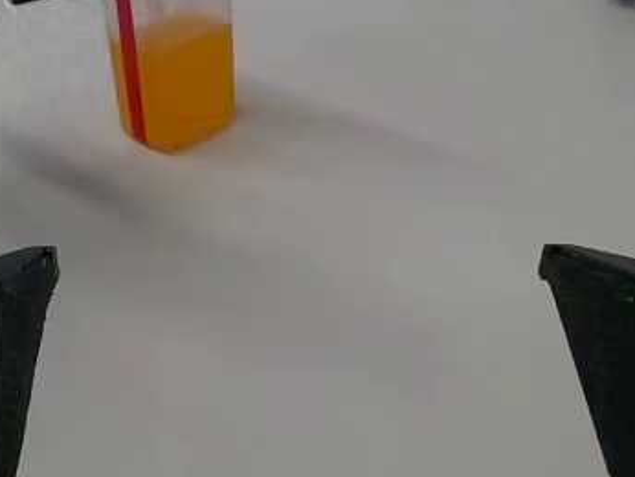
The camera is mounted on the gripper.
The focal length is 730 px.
extra depth of the surface at (0, 156) over the surface at (11, 281) - 270 millimetres.
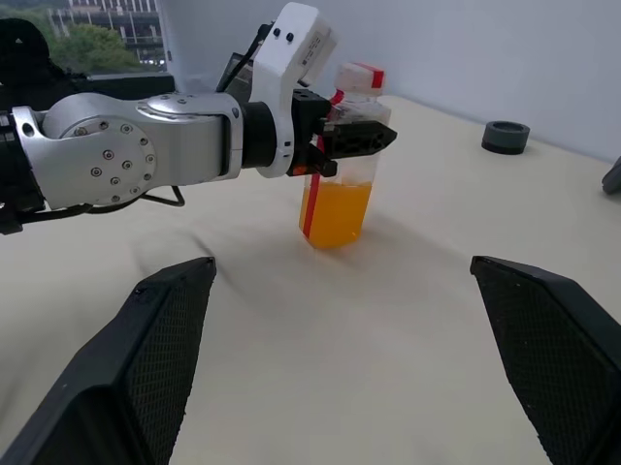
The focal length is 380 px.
extra depth of the surface at (21, 189) over the surface at (192, 288) - 127 millimetres.
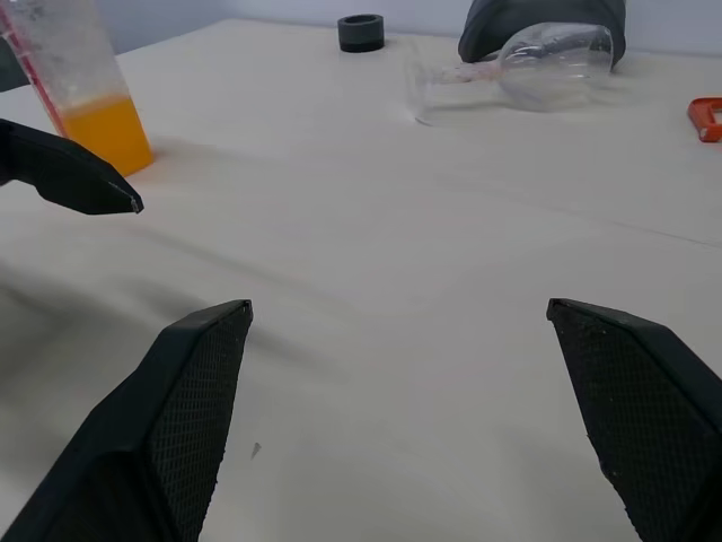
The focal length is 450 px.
extra depth of the surface at (134, 165) over the surface at (64, 154) - 186 millimetres.
